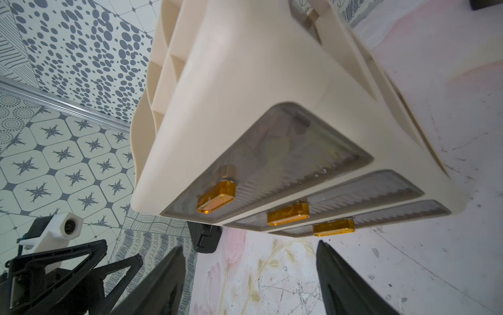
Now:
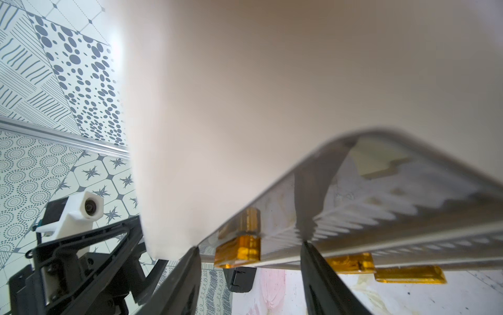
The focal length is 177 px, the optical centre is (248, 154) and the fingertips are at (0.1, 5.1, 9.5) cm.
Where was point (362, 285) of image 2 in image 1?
[302, 238]
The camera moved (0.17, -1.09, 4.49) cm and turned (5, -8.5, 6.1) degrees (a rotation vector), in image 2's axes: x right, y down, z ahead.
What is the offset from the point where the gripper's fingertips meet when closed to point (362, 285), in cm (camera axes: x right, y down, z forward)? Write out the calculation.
Match in image 1: (302, 238)
Lens distortion: small
With the camera's turn undone = (302, 238) rotated by (-5, 8.5, -6.1) degrees = (347, 256)
Parallax in y = 256 - 285 = -29 px
Pixels from centre = 256 - 154 = 102 px
Depth = (focal length * move down - pixels from centre * move ahead) / parallax = (177 * (-1.09) - 102 * 4.49) / (-29) = (-192.93 - 457.98) / (-29) = -650.91 / (-29) = 22.4 cm
Right of the camera ~ 14.5 cm
Down from the camera ~ 15.6 cm
Offset = (right, down, depth) - fingertips = (14.5, 15.6, 22.4) - (0.1, 5.1, 9.5) = (14.4, 10.5, 12.9) cm
Between the fingers? no
